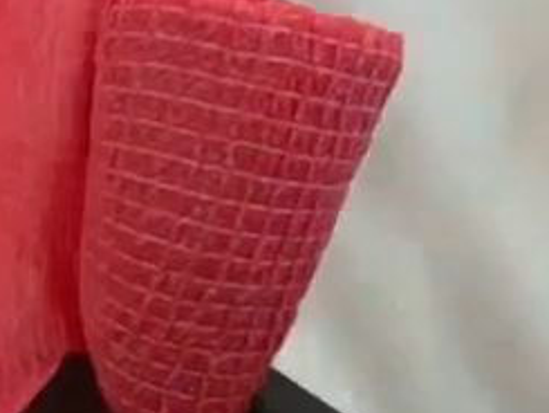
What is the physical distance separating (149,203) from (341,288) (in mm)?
132

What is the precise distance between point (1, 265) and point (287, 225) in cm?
7.1

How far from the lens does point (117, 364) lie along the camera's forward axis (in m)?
0.077

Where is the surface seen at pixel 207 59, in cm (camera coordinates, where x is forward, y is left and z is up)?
(6.8, 0.6, 1.4)

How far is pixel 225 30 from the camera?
2.65 inches

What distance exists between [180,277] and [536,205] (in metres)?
0.161

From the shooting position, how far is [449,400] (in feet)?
0.671

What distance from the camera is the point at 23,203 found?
0.121 m

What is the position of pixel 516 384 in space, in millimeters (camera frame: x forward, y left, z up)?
(210, -63, -48)

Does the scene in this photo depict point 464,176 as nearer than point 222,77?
No

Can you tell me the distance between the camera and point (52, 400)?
76 millimetres

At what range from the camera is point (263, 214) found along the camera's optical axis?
0.073 m

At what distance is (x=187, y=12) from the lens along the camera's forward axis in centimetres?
6.7

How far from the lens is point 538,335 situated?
21.3cm

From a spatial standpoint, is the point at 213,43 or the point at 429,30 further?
the point at 429,30

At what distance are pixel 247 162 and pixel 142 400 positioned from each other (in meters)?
0.028

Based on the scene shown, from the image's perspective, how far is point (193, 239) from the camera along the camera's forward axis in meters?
0.072

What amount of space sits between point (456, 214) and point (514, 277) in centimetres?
2.3

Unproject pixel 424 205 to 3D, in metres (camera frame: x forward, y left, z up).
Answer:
(0.206, -0.038, 0.000)
